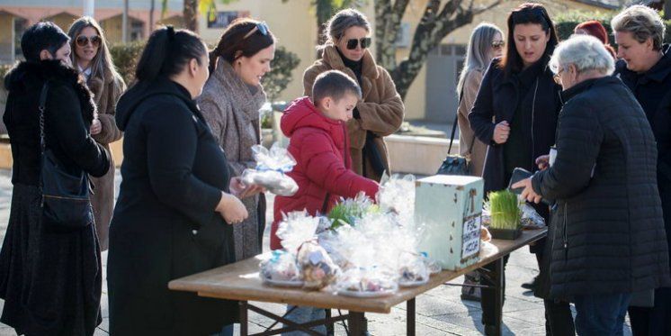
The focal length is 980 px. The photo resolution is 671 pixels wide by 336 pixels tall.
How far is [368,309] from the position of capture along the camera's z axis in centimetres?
324

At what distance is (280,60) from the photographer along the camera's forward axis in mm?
20641

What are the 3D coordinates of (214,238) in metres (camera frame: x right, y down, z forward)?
(-0.48, 0.28, 3.88)

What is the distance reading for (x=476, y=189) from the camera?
3.79m

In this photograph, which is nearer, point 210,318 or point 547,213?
point 210,318

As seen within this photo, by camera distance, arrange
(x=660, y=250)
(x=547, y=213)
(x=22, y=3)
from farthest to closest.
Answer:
1. (x=22, y=3)
2. (x=547, y=213)
3. (x=660, y=250)

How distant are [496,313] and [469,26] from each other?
23491mm

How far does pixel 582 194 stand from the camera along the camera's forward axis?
4203 millimetres

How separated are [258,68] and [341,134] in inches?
21.8

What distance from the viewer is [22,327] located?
500 cm

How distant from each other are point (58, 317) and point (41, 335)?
13 cm

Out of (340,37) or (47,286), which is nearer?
(47,286)

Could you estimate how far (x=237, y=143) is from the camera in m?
4.56

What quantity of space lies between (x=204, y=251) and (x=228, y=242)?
0.16 metres

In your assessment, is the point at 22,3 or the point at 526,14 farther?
the point at 22,3

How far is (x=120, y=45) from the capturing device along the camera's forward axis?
1727 cm

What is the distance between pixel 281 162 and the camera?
388cm

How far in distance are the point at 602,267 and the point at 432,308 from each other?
94.8 inches

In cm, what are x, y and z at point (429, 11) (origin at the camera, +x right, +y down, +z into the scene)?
(184, -306, 1912)

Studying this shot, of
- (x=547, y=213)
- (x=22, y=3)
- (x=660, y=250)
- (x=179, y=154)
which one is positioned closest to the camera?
(x=179, y=154)

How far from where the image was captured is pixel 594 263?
4.15 metres

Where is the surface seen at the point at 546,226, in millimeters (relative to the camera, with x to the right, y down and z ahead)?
(1094, 303, 5066)

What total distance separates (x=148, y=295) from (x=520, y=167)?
8.56ft
